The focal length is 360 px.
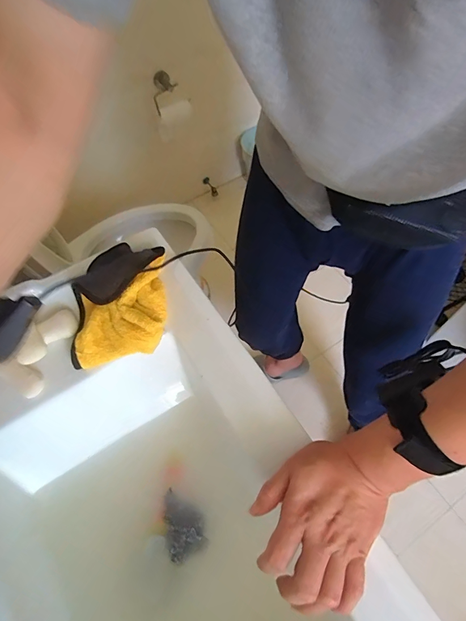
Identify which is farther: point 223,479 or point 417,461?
point 223,479

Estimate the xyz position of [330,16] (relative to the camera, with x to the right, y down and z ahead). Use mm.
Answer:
(55, -165, 201)

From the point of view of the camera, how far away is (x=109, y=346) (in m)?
0.462

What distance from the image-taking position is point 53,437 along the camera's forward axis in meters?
0.512

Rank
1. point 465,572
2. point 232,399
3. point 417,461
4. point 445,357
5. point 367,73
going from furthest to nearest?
point 465,572
point 445,357
point 232,399
point 417,461
point 367,73

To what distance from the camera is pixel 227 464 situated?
1.684 feet

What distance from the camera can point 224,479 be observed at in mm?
505

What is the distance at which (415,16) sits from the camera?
17.7 centimetres

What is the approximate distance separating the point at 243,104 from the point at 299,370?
4.229ft

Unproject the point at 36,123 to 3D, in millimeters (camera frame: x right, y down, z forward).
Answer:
(-150, -143, 275)

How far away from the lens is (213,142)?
1.713 m

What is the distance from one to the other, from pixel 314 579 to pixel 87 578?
0.917ft

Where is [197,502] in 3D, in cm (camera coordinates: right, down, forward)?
(-4.9, 26.3, 49.3)

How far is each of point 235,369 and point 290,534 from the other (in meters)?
0.197

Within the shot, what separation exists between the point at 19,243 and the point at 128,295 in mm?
158

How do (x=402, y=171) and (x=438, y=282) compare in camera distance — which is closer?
(x=402, y=171)

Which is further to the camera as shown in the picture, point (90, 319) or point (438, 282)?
point (438, 282)

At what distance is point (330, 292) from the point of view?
0.905 meters

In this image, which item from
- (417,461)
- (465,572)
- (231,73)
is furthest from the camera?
(231,73)

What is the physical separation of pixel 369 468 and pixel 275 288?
460 millimetres

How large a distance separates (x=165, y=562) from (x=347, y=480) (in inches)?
10.71

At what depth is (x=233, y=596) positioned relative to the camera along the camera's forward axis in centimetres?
42.6

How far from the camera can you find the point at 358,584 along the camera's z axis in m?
0.321
